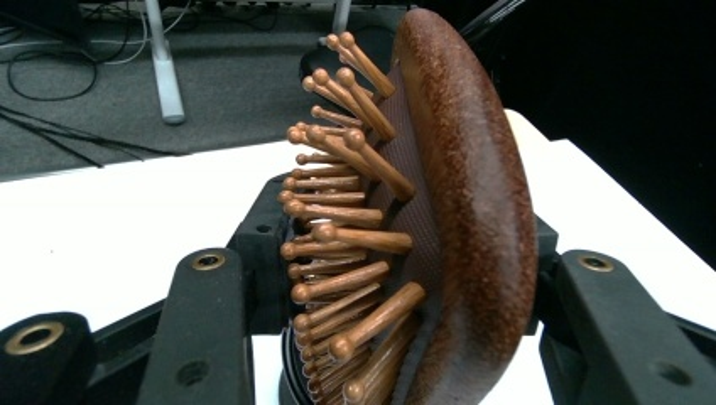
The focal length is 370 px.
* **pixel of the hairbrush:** (456, 210)
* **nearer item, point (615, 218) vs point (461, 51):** point (461, 51)
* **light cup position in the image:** can't see any light cup
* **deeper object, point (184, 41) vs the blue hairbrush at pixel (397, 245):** not in view
